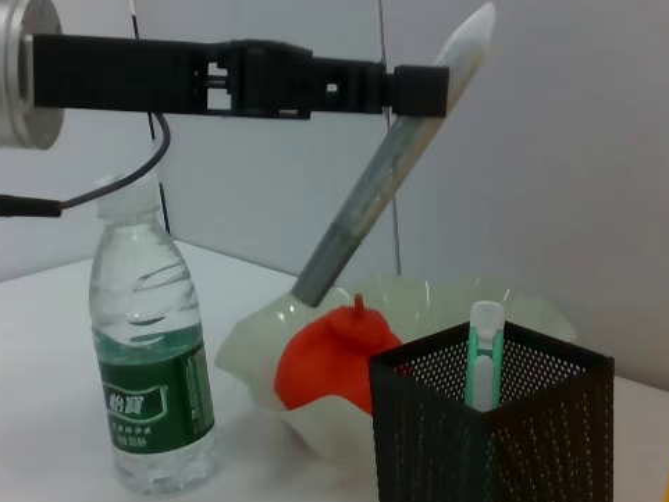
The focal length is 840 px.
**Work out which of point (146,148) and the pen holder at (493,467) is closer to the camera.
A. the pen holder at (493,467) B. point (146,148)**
A

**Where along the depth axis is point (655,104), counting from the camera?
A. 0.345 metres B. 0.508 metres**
B

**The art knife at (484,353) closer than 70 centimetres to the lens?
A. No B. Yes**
B

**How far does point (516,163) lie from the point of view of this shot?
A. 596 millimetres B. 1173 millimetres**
A

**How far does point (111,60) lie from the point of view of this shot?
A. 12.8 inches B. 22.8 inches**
A

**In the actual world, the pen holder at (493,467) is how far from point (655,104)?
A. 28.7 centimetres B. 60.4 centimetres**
A

